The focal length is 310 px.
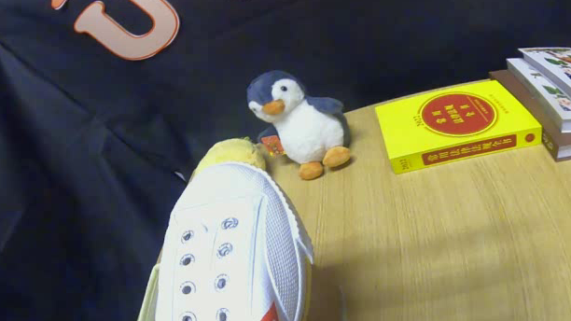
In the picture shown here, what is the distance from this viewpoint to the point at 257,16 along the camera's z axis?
25.26 inches

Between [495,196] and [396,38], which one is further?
[396,38]

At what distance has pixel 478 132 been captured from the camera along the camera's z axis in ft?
1.33

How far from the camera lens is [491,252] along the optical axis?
29.3 centimetres

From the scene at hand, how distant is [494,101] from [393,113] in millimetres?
194

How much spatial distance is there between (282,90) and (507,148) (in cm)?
37.5

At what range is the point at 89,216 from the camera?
0.86m

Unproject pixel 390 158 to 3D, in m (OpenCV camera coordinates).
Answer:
(0.159, -0.010, 0.452)

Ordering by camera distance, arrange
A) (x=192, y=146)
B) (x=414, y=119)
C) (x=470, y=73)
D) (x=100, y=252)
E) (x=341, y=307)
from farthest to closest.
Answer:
(x=192, y=146)
(x=100, y=252)
(x=470, y=73)
(x=414, y=119)
(x=341, y=307)

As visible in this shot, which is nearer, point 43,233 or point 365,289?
point 365,289

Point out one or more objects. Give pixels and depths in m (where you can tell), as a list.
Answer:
- wooden table (503,282): 0.257 m
- white canvas shoe (228,282)
- plush penguin (303,124): 0.532 m
- yellow book (455,124): 0.441 m

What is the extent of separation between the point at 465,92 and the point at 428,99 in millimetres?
75

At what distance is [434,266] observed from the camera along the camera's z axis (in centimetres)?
32.0

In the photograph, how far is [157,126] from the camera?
1.00m

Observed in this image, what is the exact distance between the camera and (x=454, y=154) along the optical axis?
0.42 meters

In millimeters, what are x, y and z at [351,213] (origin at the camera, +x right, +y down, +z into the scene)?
(101, 89, 454)

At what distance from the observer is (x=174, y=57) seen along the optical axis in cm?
77.8

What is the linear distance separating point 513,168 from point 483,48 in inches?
14.56
